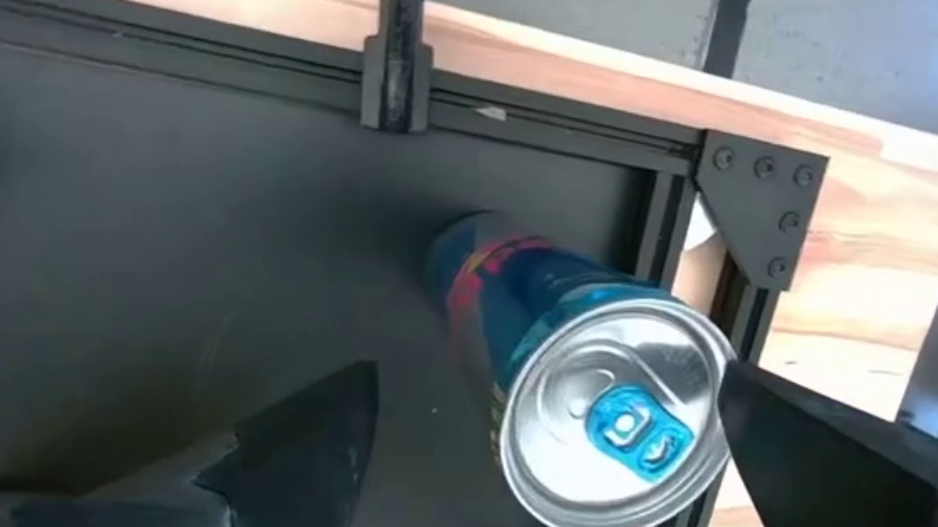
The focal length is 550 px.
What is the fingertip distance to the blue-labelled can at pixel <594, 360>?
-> 11 mm.
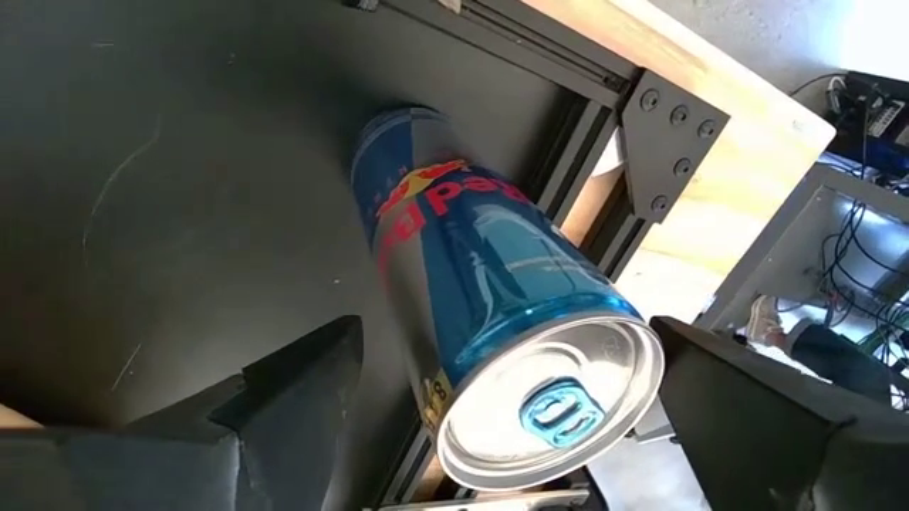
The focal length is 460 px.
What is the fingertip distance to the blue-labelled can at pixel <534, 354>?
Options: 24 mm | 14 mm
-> 24 mm
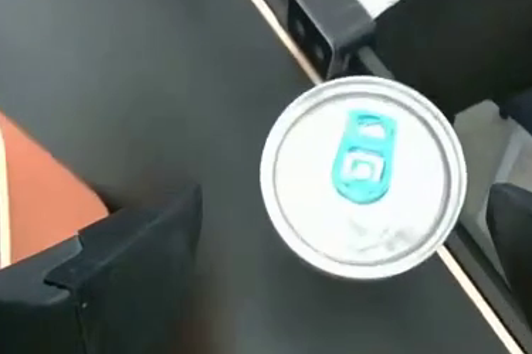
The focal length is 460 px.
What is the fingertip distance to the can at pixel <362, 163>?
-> 11 mm.
